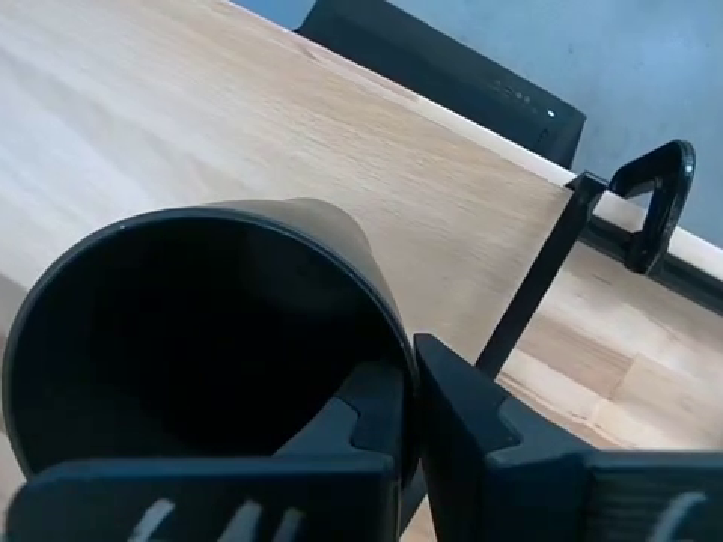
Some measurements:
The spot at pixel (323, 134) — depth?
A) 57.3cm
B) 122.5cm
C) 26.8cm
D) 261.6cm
C

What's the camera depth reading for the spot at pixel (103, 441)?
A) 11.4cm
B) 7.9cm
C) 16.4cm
A

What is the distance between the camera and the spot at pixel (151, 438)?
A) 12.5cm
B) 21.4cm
A

